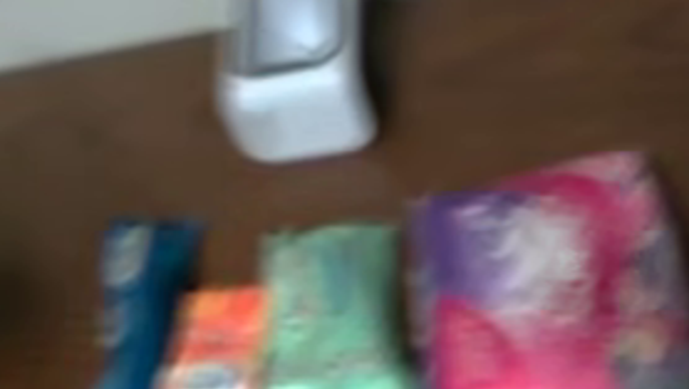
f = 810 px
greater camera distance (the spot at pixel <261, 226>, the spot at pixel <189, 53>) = spot at pixel <189, 53>
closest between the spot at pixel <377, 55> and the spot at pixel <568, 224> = spot at pixel <568, 224>
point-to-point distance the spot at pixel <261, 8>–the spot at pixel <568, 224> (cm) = 27.1
